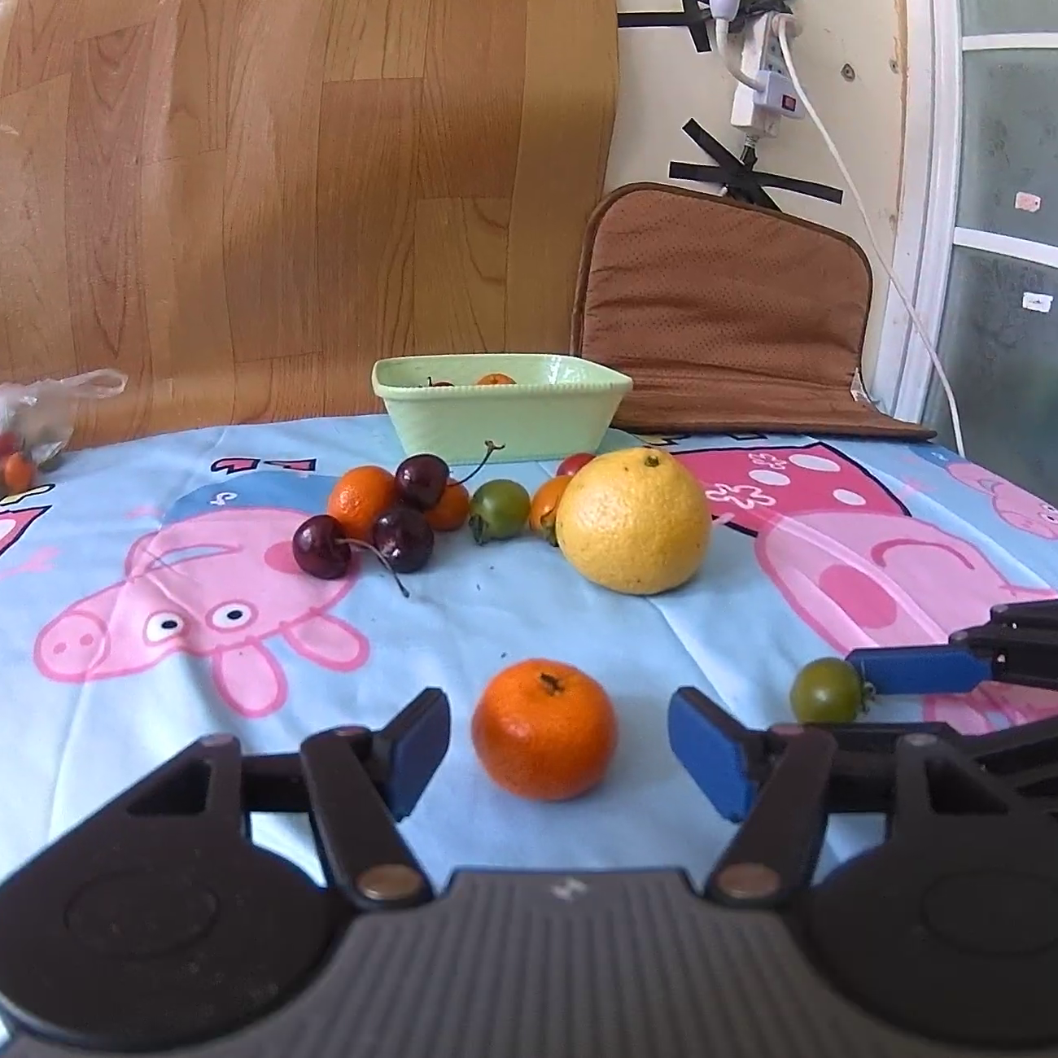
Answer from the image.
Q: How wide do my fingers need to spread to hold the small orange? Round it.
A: I'd estimate 4 cm.
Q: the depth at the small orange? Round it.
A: Looks like 15 cm.
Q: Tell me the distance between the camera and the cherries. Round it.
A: Estimated at 26 cm.
